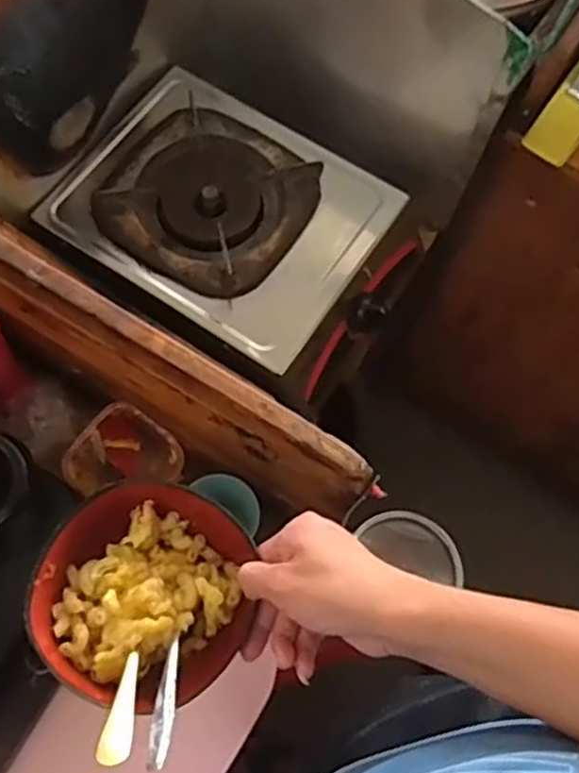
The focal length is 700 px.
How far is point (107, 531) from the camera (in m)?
0.475
